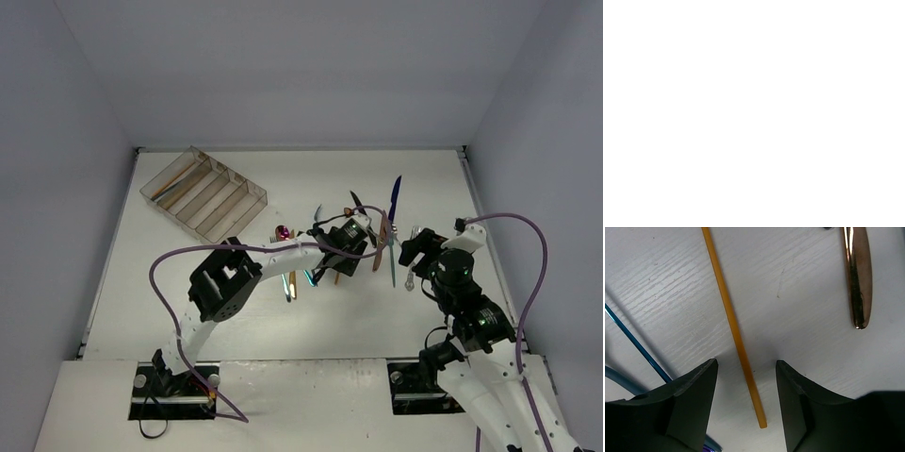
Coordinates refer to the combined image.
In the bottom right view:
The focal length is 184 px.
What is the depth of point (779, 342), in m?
0.14
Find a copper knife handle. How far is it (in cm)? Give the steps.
Position in the image: (856, 279)
Opposite edges: (846, 278), (871, 275)
Apparent span = √((871 − 846)² + (278 − 275)²) = 25 px
Actual span ≈ 1.7 cm
Distance from the camera = focal length × actual span ÷ apparent span = 184 × 1.7 ÷ 25 = 12.5 cm
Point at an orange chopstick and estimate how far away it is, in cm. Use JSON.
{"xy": [732, 321], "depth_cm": 13.7}
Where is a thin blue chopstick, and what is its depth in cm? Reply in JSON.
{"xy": [638, 345], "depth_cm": 13.8}
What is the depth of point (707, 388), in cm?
12.4
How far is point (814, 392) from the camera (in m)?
0.08
